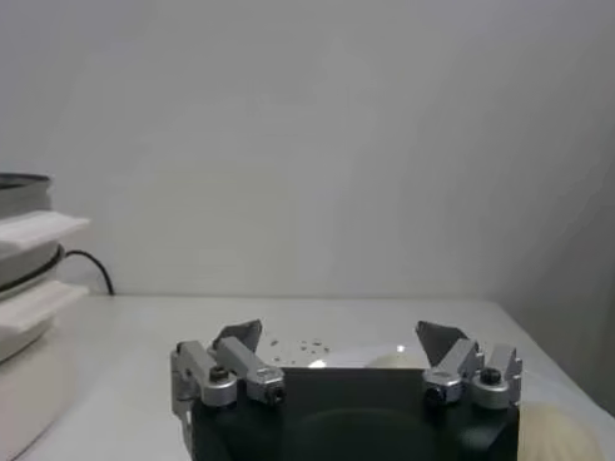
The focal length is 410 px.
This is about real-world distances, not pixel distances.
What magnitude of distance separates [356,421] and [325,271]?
0.525 meters

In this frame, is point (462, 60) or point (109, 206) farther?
point (109, 206)

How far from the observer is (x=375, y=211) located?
2.057 feet

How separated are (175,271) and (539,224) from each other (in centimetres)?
57.6

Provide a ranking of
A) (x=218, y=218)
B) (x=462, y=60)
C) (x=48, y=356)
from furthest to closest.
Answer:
(x=218, y=218), (x=462, y=60), (x=48, y=356)

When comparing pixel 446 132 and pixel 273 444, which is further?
pixel 446 132

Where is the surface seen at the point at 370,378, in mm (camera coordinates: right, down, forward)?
(24, 57, 157)

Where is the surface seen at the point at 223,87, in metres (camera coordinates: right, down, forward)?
(-0.123, -0.212, 0.609)

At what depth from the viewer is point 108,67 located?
62.0 centimetres

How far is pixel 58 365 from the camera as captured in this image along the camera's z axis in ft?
1.278

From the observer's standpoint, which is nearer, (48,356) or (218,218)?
(48,356)

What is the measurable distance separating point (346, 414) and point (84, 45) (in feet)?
2.228

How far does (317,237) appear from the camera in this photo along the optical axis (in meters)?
0.645

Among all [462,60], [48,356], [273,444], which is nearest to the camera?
[273,444]

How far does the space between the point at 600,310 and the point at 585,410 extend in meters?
0.311

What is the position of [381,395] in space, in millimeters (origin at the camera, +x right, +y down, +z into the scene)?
(27, 59, 146)

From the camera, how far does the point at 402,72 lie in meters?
0.578

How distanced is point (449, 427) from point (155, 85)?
62.5 centimetres

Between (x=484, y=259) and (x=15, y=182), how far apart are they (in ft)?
2.023

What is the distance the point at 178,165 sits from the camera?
0.641m

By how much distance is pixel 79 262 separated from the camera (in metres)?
0.690

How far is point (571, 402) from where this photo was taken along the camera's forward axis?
0.400m

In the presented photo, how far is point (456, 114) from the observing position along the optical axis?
0.582 meters
